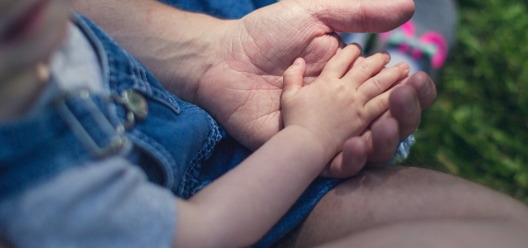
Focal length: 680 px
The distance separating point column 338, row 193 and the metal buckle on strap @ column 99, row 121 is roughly 6.6 in.
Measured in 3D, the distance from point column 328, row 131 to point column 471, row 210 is 4.0 in.
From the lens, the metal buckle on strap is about 14.6 in away.
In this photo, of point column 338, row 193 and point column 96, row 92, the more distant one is point column 338, row 193.
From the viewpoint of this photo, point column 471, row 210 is 16.8 in away.
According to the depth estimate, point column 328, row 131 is 17.4 in from the camera.
